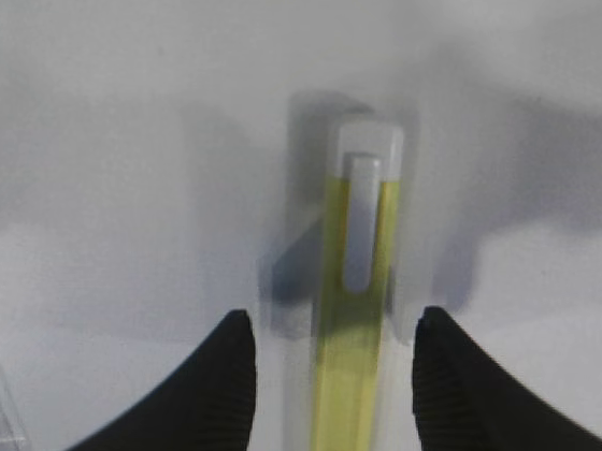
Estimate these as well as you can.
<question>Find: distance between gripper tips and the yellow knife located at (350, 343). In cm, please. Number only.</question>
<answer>0.7</answer>
